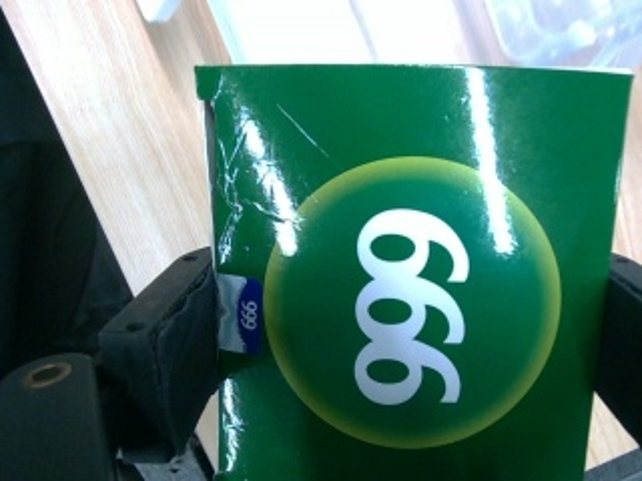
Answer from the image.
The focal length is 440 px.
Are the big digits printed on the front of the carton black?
No, the big digits on the carton are white.
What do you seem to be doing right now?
Gripping a box above a table
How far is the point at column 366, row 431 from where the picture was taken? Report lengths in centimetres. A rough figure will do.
The depth is 8 centimeters.
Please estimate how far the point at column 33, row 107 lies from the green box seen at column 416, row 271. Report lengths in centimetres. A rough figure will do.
approx 34 centimeters
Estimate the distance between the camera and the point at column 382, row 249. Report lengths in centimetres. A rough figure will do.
8 centimeters or so.
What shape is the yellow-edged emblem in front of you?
A circle
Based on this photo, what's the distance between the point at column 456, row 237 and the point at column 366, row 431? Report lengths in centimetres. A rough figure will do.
About 4 centimeters apart.
